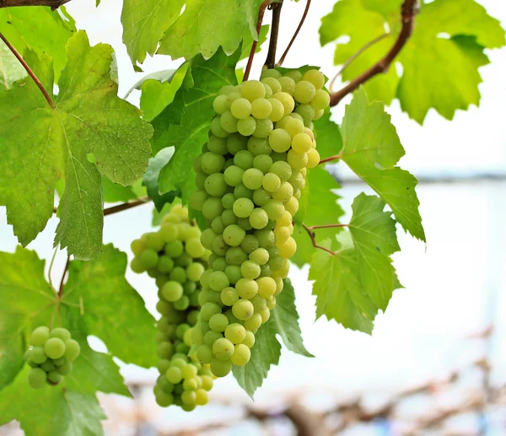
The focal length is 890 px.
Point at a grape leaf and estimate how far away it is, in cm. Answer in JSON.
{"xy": [191, 119], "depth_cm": 71.5}
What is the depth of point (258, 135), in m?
0.63
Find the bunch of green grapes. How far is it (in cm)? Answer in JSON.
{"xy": [251, 204], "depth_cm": 61.9}
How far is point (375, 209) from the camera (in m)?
0.82
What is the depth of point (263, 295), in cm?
62.4
